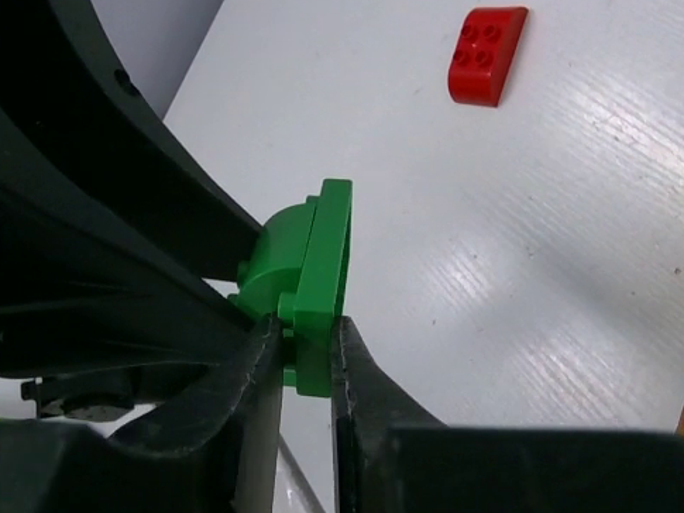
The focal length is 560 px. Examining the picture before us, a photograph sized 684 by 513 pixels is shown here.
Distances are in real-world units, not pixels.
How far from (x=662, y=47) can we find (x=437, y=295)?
0.608ft

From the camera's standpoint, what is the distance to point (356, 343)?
4.69 inches

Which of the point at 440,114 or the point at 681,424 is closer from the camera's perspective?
the point at 681,424

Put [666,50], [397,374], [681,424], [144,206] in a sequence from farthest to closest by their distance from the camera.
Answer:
1. [397,374]
2. [666,50]
3. [681,424]
4. [144,206]

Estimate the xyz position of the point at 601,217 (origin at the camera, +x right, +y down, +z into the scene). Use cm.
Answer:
(14.0, -2.1, 30.2)

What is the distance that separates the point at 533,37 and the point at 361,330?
0.730ft

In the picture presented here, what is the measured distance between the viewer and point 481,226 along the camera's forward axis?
0.35 meters

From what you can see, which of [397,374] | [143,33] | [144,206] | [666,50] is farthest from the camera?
[143,33]

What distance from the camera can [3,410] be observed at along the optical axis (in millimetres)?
381

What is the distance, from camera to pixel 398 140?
1.310 ft

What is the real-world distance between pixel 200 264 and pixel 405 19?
11.94 inches

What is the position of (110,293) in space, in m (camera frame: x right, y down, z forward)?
(-0.060, 0.010, 0.141)

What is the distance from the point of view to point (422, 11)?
0.40 meters

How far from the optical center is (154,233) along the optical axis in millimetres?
174

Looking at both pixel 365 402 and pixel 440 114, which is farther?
pixel 440 114

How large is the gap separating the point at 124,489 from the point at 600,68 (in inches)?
13.22

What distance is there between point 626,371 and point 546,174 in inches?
4.60

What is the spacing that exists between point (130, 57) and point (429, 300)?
0.44 m

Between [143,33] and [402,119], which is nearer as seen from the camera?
[402,119]

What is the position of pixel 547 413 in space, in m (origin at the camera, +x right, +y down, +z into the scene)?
(0.114, 0.087, 0.308)

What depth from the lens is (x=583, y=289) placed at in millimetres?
304

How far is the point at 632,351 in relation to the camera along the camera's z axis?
28.4cm

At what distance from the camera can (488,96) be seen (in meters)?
0.34
